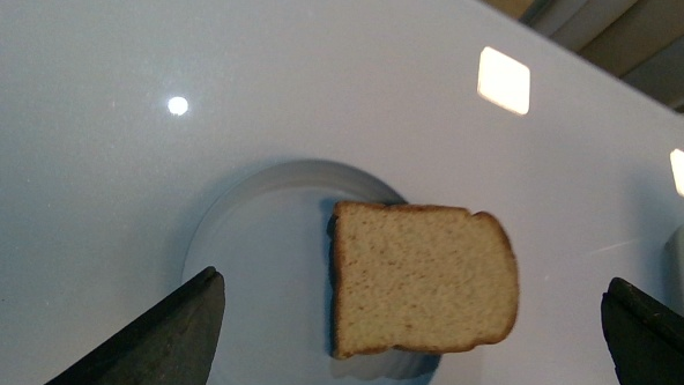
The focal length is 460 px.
How far away from the fingertips is the plate at pixel (260,301)?
[a] 24.4 cm [b] 109.7 cm [c] 66.4 cm [d] 40.2 cm

a

